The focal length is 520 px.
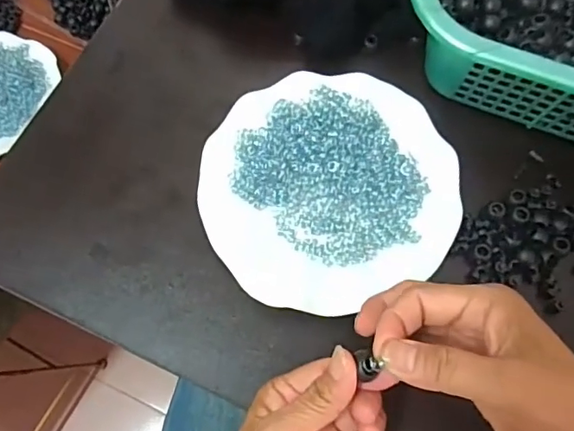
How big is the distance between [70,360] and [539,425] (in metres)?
0.917

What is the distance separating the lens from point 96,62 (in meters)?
0.436

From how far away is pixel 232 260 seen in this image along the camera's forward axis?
0.363 metres

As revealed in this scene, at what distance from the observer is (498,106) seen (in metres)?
0.406

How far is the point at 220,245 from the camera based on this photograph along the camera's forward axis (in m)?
0.366

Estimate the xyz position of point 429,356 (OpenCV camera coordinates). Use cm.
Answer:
(6.9, 6.8, 25.5)

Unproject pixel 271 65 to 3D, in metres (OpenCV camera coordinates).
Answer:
(-0.013, -0.130, 0.449)

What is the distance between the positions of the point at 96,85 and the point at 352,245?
0.248 meters

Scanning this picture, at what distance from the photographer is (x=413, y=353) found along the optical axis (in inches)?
10.17

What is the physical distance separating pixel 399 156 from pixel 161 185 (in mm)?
182

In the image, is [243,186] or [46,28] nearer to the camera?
[243,186]

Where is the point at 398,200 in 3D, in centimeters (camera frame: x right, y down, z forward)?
(8.1, -1.1, 38.3)

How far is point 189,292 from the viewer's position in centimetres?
37.5

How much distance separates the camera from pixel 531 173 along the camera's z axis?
0.401 metres

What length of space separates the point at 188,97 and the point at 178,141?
0.146 ft

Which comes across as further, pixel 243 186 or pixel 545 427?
pixel 243 186

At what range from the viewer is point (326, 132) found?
1.291 feet

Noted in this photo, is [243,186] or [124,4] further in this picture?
[124,4]

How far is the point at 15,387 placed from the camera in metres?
0.890

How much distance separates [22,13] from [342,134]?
0.561 m

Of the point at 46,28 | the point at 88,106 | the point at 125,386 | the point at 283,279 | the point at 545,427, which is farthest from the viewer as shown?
the point at 125,386

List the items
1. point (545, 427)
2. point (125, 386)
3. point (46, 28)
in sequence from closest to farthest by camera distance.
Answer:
1. point (545, 427)
2. point (46, 28)
3. point (125, 386)

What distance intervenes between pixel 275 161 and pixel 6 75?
1.469 ft
